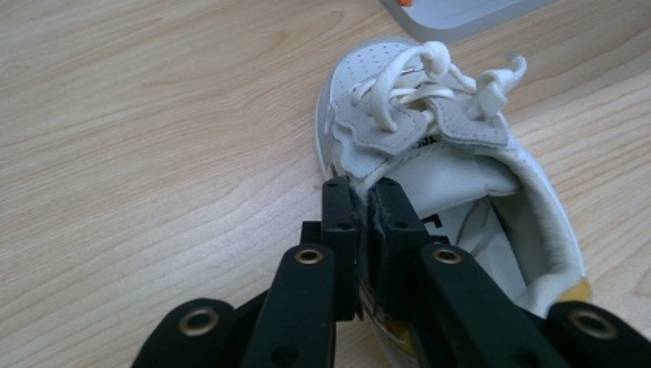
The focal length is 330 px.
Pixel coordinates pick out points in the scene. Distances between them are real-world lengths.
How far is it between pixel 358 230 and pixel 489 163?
0.053m

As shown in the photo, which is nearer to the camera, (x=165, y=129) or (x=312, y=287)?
(x=312, y=287)

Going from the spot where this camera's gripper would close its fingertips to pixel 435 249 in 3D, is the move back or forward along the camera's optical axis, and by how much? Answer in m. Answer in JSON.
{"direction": "back", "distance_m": 0.040}

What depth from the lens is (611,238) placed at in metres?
0.153

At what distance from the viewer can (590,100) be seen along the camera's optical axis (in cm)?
18.6

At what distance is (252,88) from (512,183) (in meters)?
0.155

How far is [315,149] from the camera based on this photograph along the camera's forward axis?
0.183 m

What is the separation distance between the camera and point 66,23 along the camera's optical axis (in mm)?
242

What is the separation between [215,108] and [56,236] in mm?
107

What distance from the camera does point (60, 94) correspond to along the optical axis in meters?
0.212

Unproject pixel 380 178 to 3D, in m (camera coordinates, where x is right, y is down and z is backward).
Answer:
(0.018, -0.002, -0.112)

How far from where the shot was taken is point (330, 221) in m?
0.082

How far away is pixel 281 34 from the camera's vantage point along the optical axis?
0.223 meters

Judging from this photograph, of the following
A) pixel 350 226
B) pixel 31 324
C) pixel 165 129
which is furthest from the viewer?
pixel 165 129

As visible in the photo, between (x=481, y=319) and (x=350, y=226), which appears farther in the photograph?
(x=350, y=226)

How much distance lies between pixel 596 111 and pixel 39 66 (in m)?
0.349

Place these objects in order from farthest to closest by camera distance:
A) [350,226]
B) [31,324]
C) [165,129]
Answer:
[165,129], [31,324], [350,226]

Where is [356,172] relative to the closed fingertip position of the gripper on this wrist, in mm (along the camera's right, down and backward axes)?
(1, -12, -2)

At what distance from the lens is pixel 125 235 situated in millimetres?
168

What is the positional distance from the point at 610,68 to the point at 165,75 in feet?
0.892

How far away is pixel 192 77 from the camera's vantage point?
21.2cm

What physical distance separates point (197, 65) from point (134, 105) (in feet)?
0.152

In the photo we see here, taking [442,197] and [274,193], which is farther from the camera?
[274,193]

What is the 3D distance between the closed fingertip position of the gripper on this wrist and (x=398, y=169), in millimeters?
20

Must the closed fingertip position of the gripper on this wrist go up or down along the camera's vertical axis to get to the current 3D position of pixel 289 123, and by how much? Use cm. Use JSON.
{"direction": "up", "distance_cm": 4.3}

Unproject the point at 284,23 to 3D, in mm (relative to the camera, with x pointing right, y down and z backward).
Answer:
(-28, -110, -228)

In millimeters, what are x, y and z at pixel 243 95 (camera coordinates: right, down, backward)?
(-50, -54, -203)
